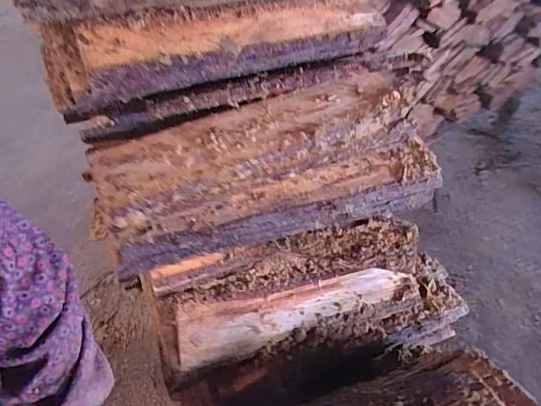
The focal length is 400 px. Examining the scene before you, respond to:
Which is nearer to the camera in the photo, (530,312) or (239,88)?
(239,88)

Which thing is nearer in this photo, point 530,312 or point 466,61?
point 530,312

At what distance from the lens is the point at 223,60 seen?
56.9cm

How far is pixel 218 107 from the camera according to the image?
0.59m

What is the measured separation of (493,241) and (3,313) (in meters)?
1.73

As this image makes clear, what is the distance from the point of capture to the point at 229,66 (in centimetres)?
59.7

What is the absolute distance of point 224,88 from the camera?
59.4 cm

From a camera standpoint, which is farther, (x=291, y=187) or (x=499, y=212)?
(x=499, y=212)

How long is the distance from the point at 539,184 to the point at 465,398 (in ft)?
5.44

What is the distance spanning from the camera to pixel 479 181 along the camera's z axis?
1.88m

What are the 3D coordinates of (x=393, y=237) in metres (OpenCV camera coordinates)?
(0.210, 0.059, 0.699)

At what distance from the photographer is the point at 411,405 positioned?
1.880 ft

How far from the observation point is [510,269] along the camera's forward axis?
5.102 feet

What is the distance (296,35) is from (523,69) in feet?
6.01

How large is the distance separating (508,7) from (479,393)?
1677 mm

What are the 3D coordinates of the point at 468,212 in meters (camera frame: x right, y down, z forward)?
(0.842, 0.039, 1.757)

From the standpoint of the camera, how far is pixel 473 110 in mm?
1885

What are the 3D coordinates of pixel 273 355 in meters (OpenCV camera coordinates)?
(0.004, 0.266, 0.700)

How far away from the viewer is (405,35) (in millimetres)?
1239

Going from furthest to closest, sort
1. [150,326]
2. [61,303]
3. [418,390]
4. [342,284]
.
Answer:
[150,326] > [342,284] > [418,390] > [61,303]

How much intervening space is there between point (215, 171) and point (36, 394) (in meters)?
0.32

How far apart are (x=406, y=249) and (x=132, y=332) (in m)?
0.99

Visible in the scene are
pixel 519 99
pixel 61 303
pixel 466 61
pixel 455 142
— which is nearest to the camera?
pixel 61 303
